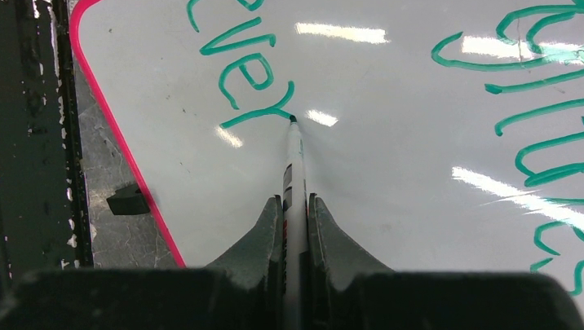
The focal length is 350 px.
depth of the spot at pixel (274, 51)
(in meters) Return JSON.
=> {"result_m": 0.177}
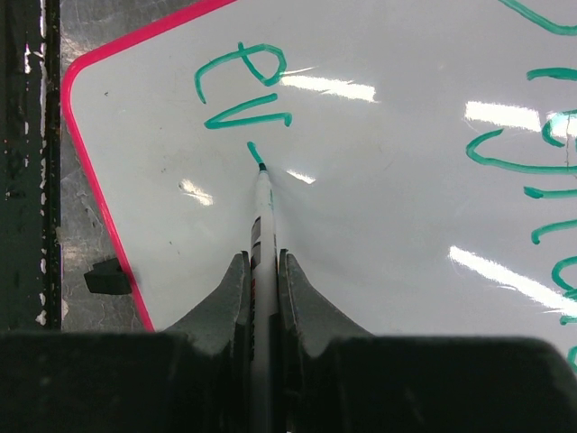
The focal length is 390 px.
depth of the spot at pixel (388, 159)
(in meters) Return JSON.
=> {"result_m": 0.170}
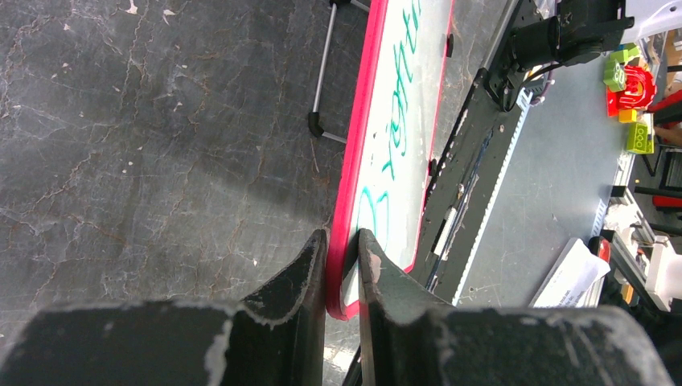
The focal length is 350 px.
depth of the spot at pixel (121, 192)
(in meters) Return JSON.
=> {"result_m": 0.263}
